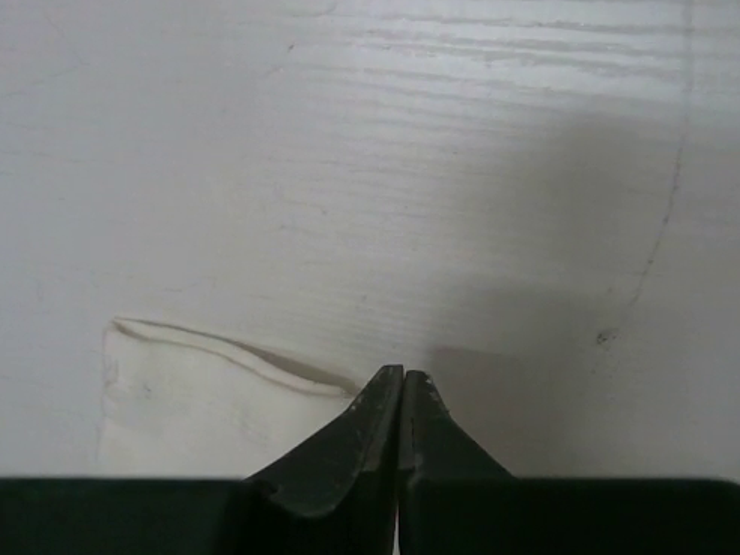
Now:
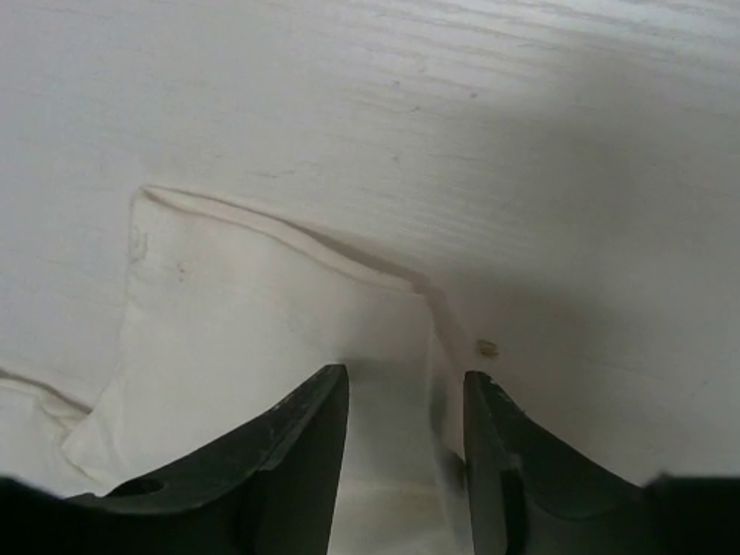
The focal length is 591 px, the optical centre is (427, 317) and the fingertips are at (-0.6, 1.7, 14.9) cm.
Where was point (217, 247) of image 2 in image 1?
[177, 368]
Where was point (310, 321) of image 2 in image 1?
[260, 428]
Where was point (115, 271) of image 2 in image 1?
[93, 393]
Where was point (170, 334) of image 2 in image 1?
[143, 446]
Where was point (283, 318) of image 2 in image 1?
[238, 426]
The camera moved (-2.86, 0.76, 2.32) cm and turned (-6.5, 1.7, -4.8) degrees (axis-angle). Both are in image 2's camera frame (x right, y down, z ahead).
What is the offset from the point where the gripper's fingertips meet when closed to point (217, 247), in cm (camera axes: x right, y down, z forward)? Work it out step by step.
Match in image 1: (177, 368)
Lens distortion: small
Without the rotation = (177, 368) rotated by (6.5, -1.7, 4.8) degrees = (156, 279)
Disparity in x = 156 - 217 = -61 px
Pixels from centre = 156 - 427 = -271 px
Depth = (focal length * move right - pixels from centre * move ahead) / disparity = (591 * (-2.86) - (-271) * 2.32) / (-61) = (-1690.26 - (-628.72)) / (-61) = -1061.54 / (-61) = 17.4 cm
Right of the camera = (x - centre x) * depth / focal length = (217 - 427) * 17.4 / 591 = -6.2 cm
Down from the camera = (y - centre y) * depth / focal length = (247 - 317) * 17.4 / 591 = -2.1 cm
Offset = (right, down, depth) - fingertips = (-6.2, -2.1, 17.4) - (-0.6, 1.7, 14.9) = (-5.6, -3.8, 2.5) cm
Between the fingers? no
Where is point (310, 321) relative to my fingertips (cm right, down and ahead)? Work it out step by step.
Match in image 1: (260, 428)
Lens distortion: small
Without the rotation = (260, 428) rotated by (6.5, -1.7, 4.8) degrees = (237, 346)
Disparity in x = 237 - 310 = -73 px
Pixels from centre = 237 - 427 = -190 px
Depth = (focal length * move right - pixels from centre * move ahead) / disparity = (591 * (-2.86) - (-190) * 2.32) / (-73) = (-1690.26 - (-440.8)) / (-73) = -1249.46 / (-73) = 17.1 cm
Right of the camera = (x - centre x) * depth / focal length = (310 - 427) * 17.1 / 591 = -3.4 cm
Down from the camera = (y - centre y) * depth / focal length = (321 - 317) * 17.1 / 591 = 0.1 cm
Offset = (right, down, depth) - fingertips = (-3.4, 0.1, 17.1) - (-0.6, 1.7, 14.9) = (-2.8, -1.6, 2.2) cm
Between the fingers? no
